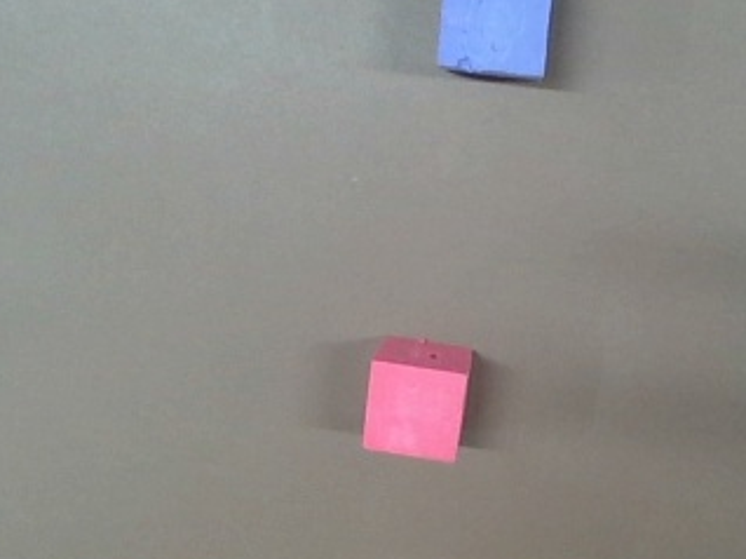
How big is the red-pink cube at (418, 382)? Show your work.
Actual size ≈ 7.4 cm
Endpoints: (408, 453), (425, 342)
Size in pixels = √((425 − 408)² + (453 − 342)²) = 112 px
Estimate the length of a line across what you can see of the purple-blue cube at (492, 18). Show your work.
Actual size ≈ 5.9 cm
Endpoints: (443, 14), (548, 23)
Size in pixels = √((548 − 443)² + (23 − 14)²) = 105 px
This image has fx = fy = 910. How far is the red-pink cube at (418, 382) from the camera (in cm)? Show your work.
Distance from the camera = focal length × actual size ÷ size in pixels = 910 × 7.4 ÷ 112 = 60.1 cm
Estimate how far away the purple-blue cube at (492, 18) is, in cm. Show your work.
Distance from the camera = focal length × actual size ÷ size in pixels = 910 × 5.9 ÷ 105 = 51.1 cm
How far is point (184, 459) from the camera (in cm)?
64.2
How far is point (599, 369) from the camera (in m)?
0.618
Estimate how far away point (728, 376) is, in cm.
61.8
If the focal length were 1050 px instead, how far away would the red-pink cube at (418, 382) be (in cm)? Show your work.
Distance from the camera = focal length × actual size ÷ size in pixels = 1050 × 7.4 ÷ 112 = 69.4 cm
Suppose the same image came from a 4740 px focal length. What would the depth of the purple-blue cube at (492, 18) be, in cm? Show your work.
Distance from the camera = focal length × actual size ÷ size in pixels = 4740 × 5.9 ÷ 105 = 266.3 cm
